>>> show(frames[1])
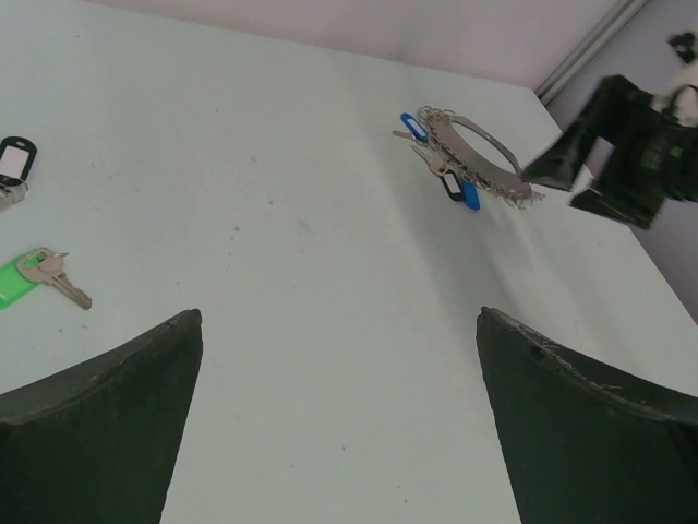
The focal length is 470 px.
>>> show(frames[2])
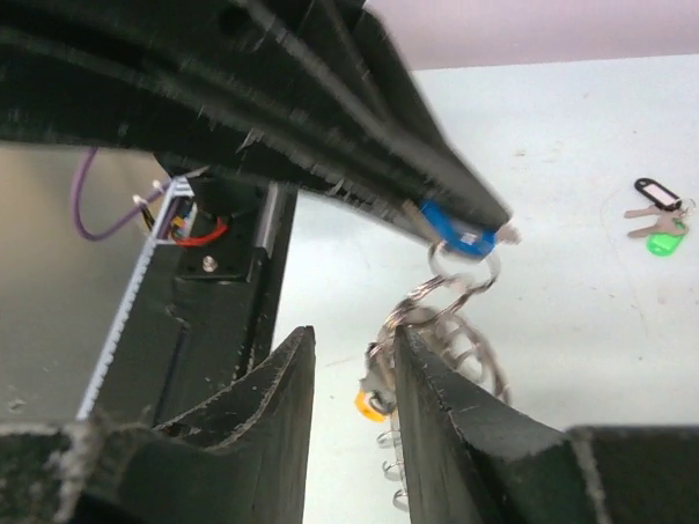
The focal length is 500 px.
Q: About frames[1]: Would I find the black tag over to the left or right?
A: left
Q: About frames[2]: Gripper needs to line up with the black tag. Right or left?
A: right
